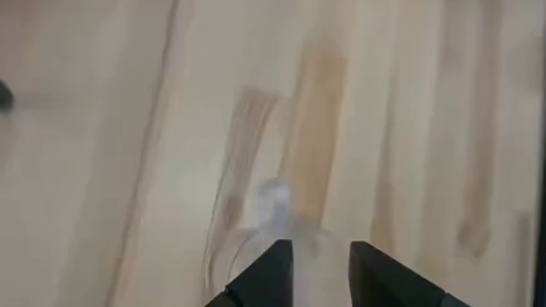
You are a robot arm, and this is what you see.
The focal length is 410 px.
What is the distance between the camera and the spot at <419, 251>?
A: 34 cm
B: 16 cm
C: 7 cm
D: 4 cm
A
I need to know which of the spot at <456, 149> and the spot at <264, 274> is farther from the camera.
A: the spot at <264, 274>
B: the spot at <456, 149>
B
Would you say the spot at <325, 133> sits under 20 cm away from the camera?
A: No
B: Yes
A
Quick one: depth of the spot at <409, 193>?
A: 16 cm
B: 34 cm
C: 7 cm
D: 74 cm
B
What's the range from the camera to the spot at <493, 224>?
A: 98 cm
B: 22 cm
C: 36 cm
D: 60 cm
C
